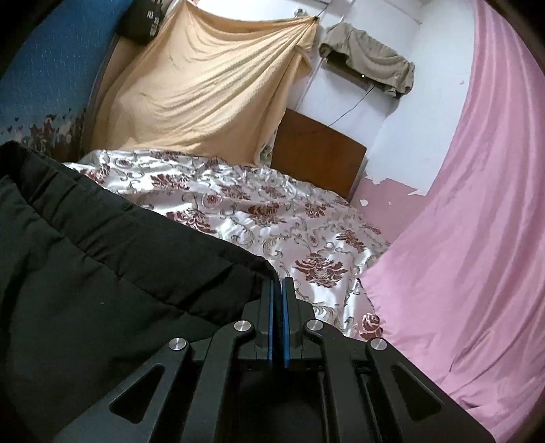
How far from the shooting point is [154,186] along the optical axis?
1.917 ft

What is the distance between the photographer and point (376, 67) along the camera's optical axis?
1111 millimetres

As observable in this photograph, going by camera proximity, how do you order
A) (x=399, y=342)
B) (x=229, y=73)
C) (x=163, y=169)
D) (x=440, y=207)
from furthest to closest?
1. (x=229, y=73)
2. (x=163, y=169)
3. (x=440, y=207)
4. (x=399, y=342)

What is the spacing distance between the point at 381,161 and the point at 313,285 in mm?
1256

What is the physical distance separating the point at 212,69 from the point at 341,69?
99.2cm

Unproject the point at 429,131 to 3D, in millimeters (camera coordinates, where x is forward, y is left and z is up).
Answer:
(868, -903, 578)

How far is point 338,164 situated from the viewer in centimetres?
147.4

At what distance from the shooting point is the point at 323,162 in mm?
1465

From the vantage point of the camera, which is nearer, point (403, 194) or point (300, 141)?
point (403, 194)

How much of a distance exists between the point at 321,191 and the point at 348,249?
783 mm

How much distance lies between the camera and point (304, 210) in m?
0.930

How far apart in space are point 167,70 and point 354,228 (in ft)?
4.703

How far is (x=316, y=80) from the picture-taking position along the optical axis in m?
1.303

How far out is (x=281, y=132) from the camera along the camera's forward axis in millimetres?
1385

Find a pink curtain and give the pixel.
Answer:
(459, 239)

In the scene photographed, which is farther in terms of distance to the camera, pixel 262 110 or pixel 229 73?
pixel 262 110

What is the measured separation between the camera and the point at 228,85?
1005 millimetres

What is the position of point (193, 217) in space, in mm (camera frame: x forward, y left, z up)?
(560, 220, 39)
